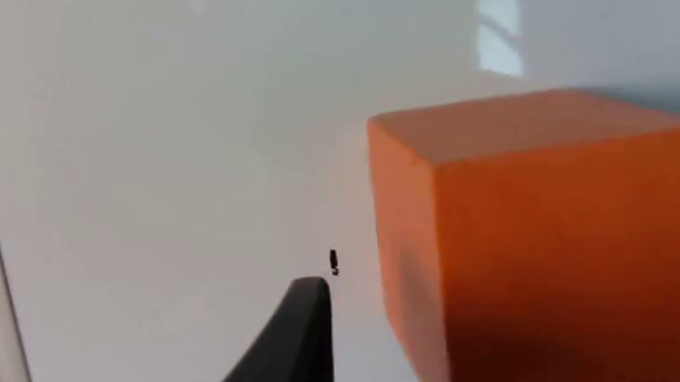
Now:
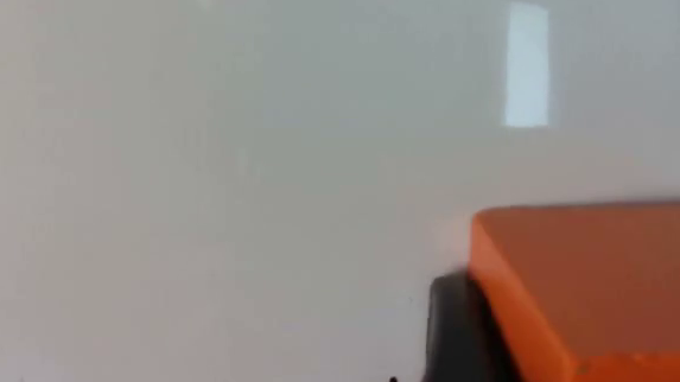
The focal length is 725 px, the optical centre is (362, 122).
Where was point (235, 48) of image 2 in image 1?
[196, 2]
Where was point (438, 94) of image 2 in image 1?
[355, 33]
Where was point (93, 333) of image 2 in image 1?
[99, 226]
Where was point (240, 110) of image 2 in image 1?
[202, 51]
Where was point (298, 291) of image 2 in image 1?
[256, 190]
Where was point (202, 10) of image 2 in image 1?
out of view
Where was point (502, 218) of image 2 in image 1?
[404, 122]
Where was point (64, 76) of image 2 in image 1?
[67, 28]
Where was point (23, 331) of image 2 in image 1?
[45, 226]
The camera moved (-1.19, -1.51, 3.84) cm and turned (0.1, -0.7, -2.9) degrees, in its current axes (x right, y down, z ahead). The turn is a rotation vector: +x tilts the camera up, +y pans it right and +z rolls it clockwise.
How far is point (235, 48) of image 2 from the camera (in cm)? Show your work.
Same point in image 1: (196, 2)
Lens distortion: small
Corrected for the turn = (196, 2) rotated by (-0.1, 0.7, 2.9) degrees = (212, -4)
Shift in y = -4 − 48 = -52 px
Pixels from centre = -4 − 122 = -126 px
Depth = (focal length × move down − pixels from centre × move ahead) ÷ shift = (725 × (-1.51) − (-126) × 3.84) ÷ (-52) = (-1094.75 − (-483.84)) ÷ (-52) = -610.91 ÷ (-52) = 11.7 cm
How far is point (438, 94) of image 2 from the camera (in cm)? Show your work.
Same point in image 1: (355, 33)
Lens distortion: small
Corrected for the turn = (355, 33) rotated by (-0.1, 0.7, 2.9) degrees = (368, 34)
Shift in x = 368 − 438 = -70 px
Pixels from centre = 368 − 362 = 6 px
Depth = (focal length × move right − pixels from centre × move ahead) ÷ shift = (725 × (-1.19) − 6 × 3.84) ÷ (-70) = (-862.75 − 23.04) ÷ (-70) = -885.79 ÷ (-70) = 12.7 cm
